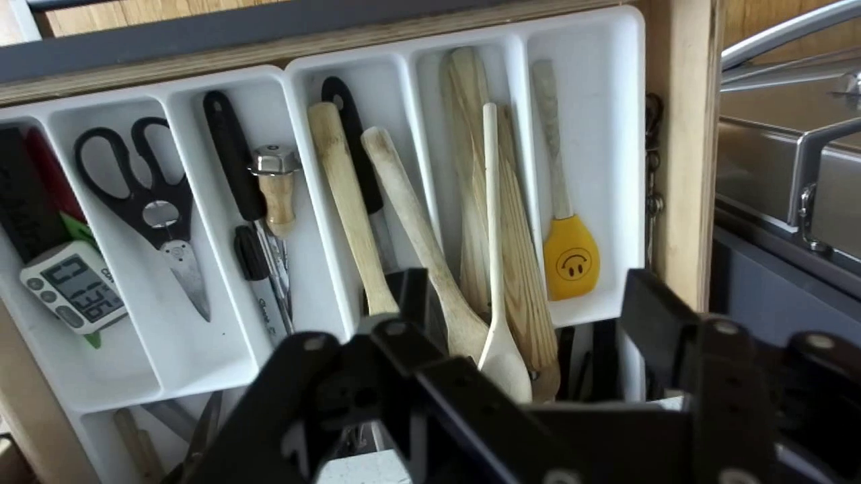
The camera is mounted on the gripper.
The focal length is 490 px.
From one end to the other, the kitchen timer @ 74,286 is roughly 3.4 inches.
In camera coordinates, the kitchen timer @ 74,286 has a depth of 17.6 inches.
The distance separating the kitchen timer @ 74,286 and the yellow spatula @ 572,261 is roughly 18.3 inches.
